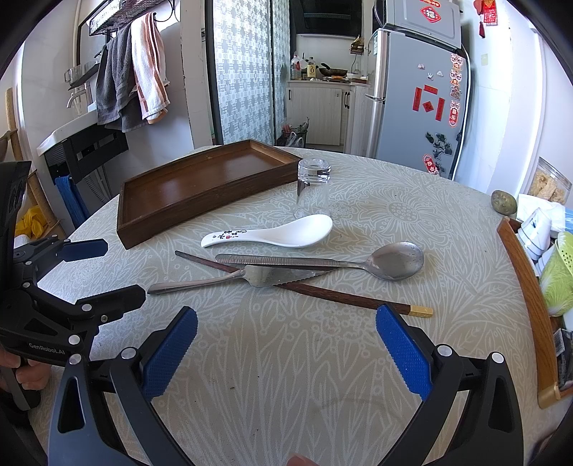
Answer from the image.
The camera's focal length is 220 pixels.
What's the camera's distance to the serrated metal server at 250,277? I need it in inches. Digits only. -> 7.2
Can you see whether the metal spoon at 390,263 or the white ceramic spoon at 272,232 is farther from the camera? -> white ceramic spoon
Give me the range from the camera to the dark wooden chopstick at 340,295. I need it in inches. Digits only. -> 6.6
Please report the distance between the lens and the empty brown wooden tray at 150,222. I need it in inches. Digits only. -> 8.9
